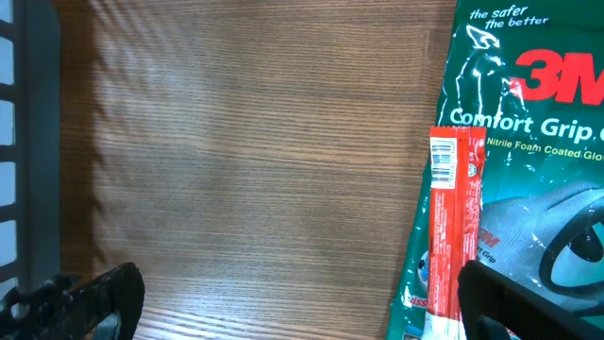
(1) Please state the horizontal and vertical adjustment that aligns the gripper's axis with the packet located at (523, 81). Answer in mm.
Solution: The alignment correction needed for the packet located at (523, 81) in the gripper's frame is 132 millimetres right and 40 millimetres up.
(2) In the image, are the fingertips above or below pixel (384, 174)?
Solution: In the image, the fingertips are below pixel (384, 174).
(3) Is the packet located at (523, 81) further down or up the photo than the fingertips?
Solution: The packet located at (523, 81) is further up in the photo.
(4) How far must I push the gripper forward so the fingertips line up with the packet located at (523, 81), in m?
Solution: Roughly 0.115 metres.
